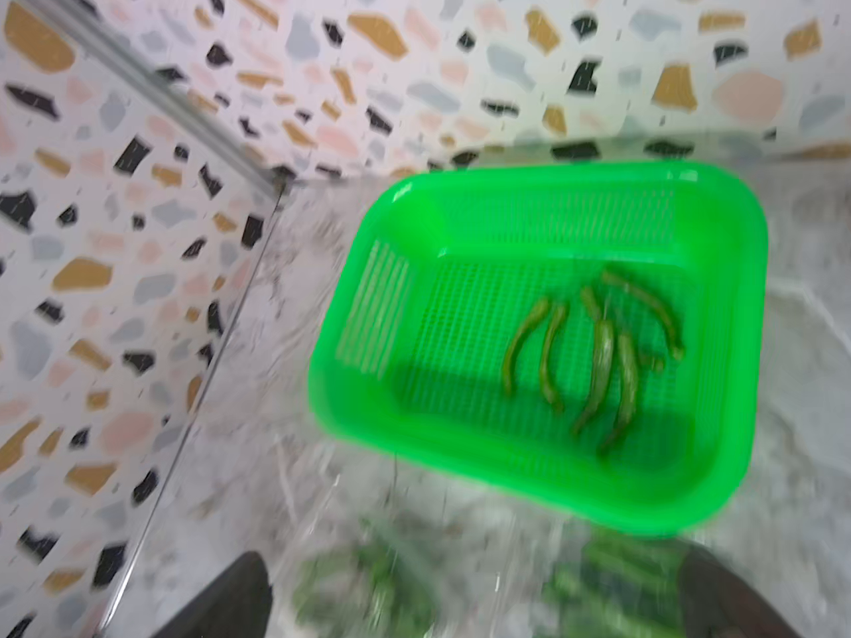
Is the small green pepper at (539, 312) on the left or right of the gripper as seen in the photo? Right, as far as I can tell.
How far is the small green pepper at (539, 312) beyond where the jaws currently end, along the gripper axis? Still 0.351 m.
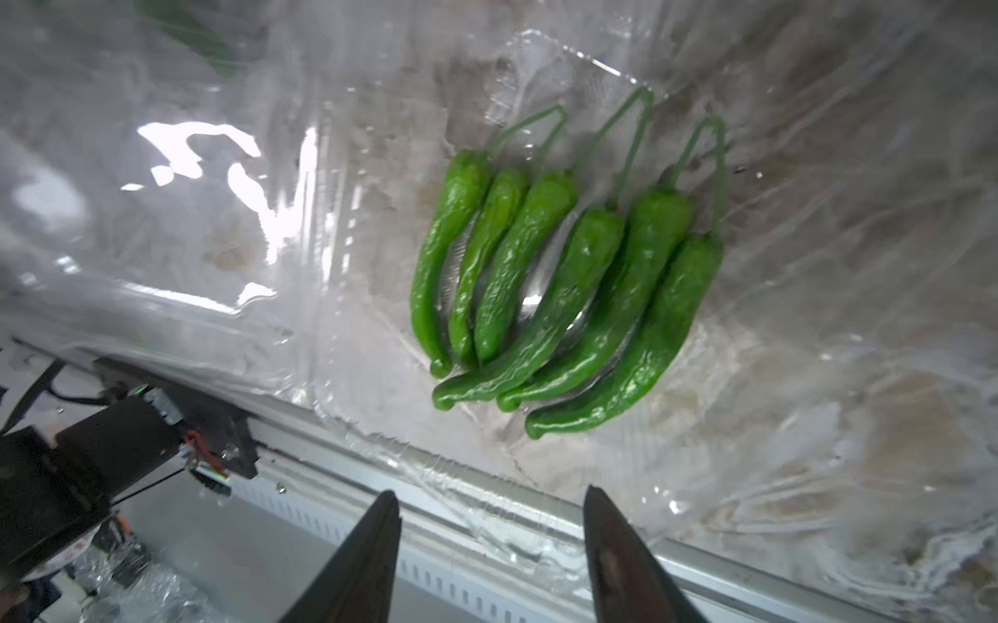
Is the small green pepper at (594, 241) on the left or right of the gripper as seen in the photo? Right, as far as I can tell.
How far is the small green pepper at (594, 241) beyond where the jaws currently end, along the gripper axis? Still 0.050 m.
